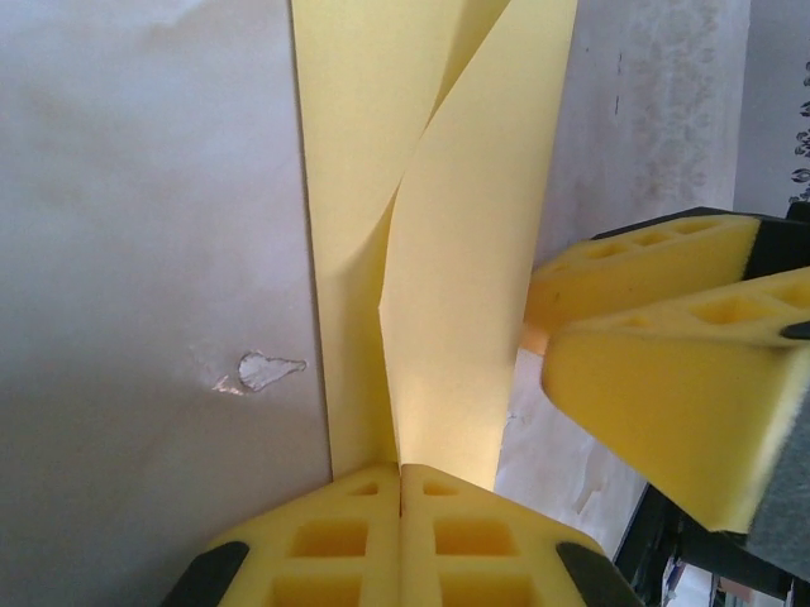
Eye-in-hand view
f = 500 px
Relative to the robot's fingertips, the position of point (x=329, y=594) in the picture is lower.
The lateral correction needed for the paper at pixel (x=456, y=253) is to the right.
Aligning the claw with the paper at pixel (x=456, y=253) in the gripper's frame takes 11 millimetres right and 37 millimetres up.
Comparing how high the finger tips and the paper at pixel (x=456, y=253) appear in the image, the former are lower.
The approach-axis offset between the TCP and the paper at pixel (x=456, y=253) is 28 millimetres.
